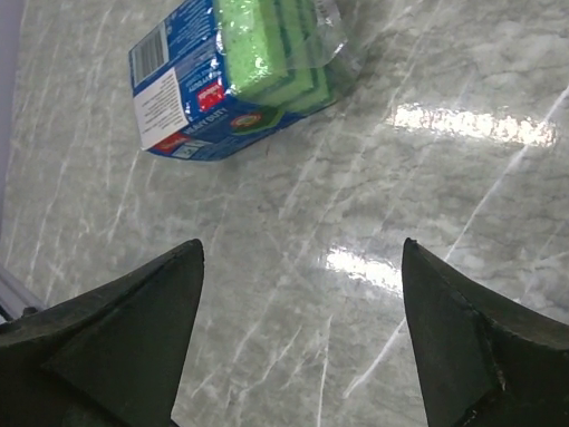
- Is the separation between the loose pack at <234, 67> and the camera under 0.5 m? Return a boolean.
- true
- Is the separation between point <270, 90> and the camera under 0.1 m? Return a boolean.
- false
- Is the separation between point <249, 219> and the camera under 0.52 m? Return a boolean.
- true
